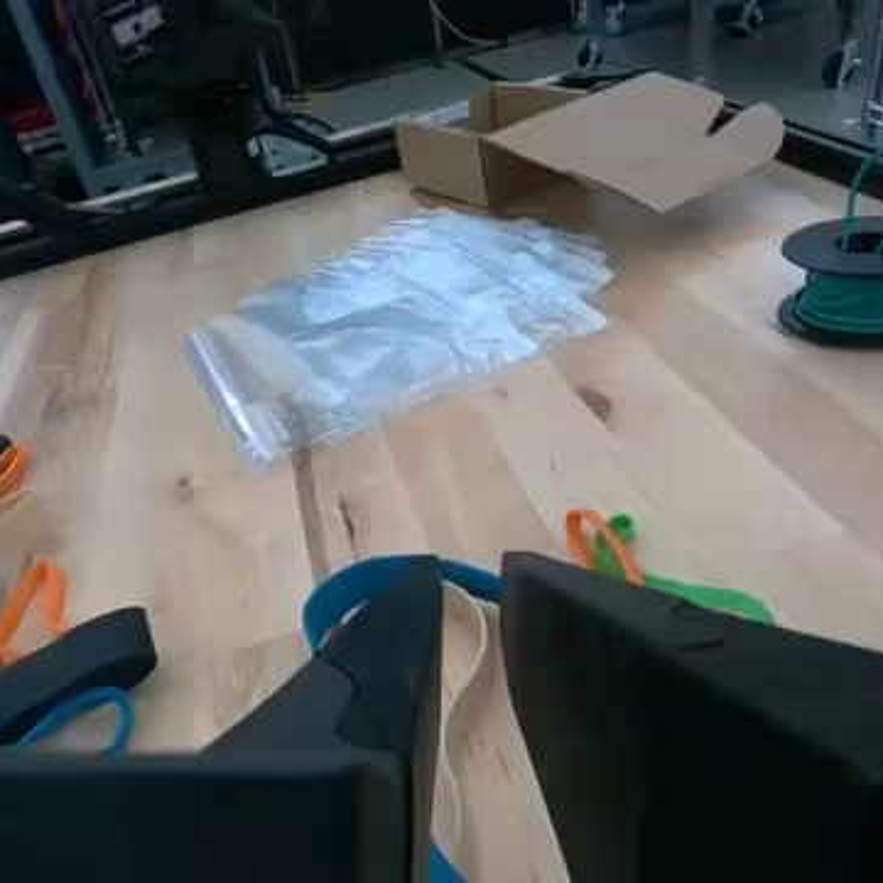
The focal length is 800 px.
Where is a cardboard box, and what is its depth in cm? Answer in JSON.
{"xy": [621, 138], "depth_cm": 51.2}
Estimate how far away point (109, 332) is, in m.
0.524
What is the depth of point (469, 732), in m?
0.225
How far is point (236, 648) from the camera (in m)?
0.273
